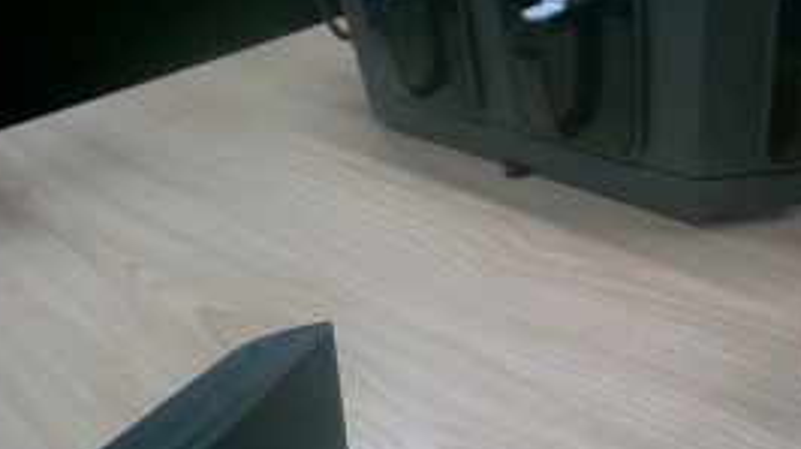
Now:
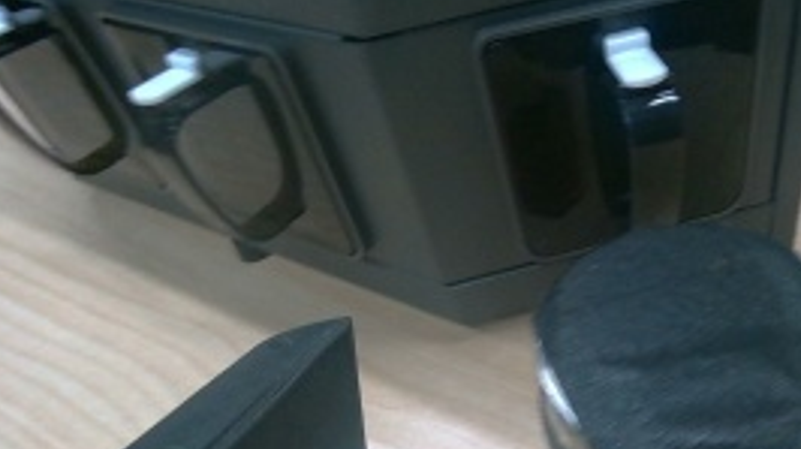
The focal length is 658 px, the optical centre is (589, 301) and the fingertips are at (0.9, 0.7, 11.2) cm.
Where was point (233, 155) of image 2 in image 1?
[562, 72]
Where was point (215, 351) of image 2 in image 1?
[500, 226]
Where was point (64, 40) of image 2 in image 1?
out of view
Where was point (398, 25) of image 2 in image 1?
out of view
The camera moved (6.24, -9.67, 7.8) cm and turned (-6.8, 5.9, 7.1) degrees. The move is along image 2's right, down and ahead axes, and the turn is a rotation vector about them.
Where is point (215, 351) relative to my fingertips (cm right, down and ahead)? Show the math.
In image 1: (500, 226)
Lens distortion: small
Corrected for the turn = (500, 226) rotated by (6.8, -5.9, -7.1) degrees = (413, 160)
Parallax in x = 413 − 215 = 198 px
Pixels from centre = 413 − 589 = -176 px
Depth = (focal length × move right − pixels from centre × move ahead) / parallax = (658 × 6.24 − (-176) × 7.8) / 198 = (4105.92 − (-1372.8)) / 198 = 5478.72 / 198 = 27.7 cm
Right of the camera ≈ -15.9 cm
Down from the camera ≈ 2.1 cm
From the fingertips = (right, down, depth) − fingertips = (-15.9, 2.1, 27.7) − (0.9, 0.7, 11.2) = (-16.8, 1.4, 16.5) cm
If I closed now, would that point be between the fingertips? no
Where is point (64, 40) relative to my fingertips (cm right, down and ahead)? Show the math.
In image 1: out of view, so can't triangulate
Depth ≈ 23.9 cm
Right of the camera ≈ -19.3 cm
Down from the camera ≈ -9.6 cm
From the fingertips = (right, down, depth) − fingertips = (-19.3, -9.6, 23.9) − (0.9, 0.7, 11.2) = (-20.2, -10.3, 12.7) cm
If I closed now, would that point be between the fingertips? no
